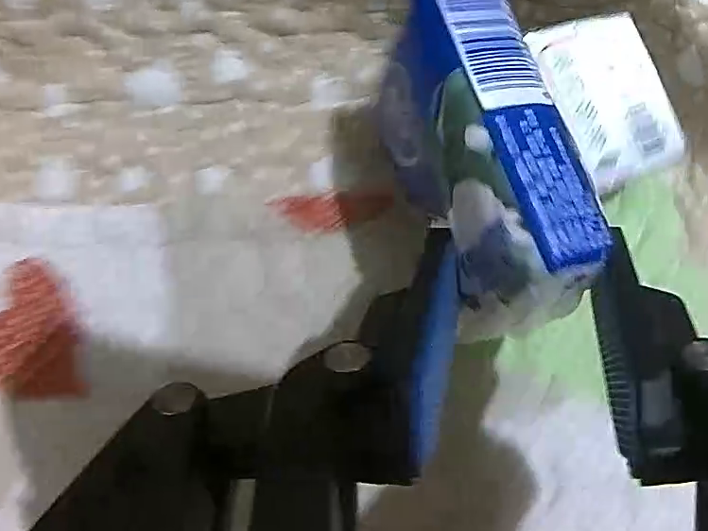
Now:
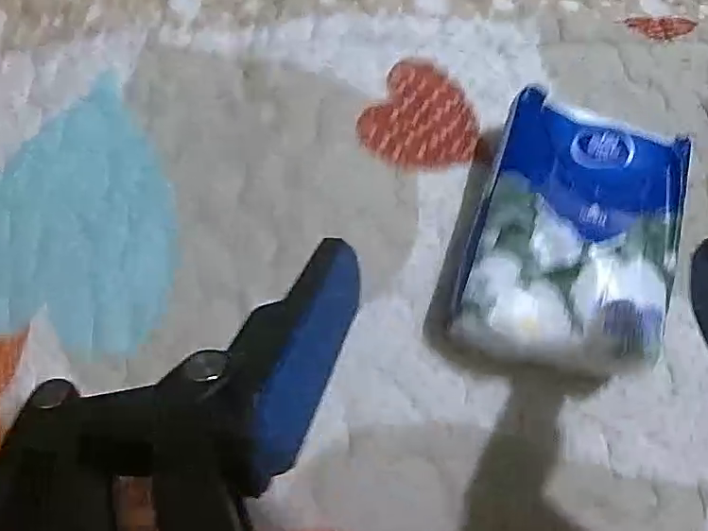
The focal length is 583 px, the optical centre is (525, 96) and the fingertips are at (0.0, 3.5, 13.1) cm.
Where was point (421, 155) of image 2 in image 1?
[27, 378]
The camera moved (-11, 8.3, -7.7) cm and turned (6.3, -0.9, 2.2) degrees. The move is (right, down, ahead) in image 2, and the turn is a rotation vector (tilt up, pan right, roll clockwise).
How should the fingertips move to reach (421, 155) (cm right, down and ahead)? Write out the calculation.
Same point in image 1: (27, 378)
Lens distortion: too large to triangulate
Depth by eye ≈ 17.8 cm
Right of the camera = (x - centre x) * depth / focal length = (421 - 525) * 17.8 / 583 = -3.2 cm
Down from the camera = (y - centre y) * depth / focal length = (155 - 96) * 17.8 / 583 = 1.8 cm
From the fingertips = (right, down, depth) - fingertips = (-3.2, 1.8, 17.8) - (0.0, 3.5, 13.1) = (-3.2, -1.7, 4.7) cm
Between the fingers? no
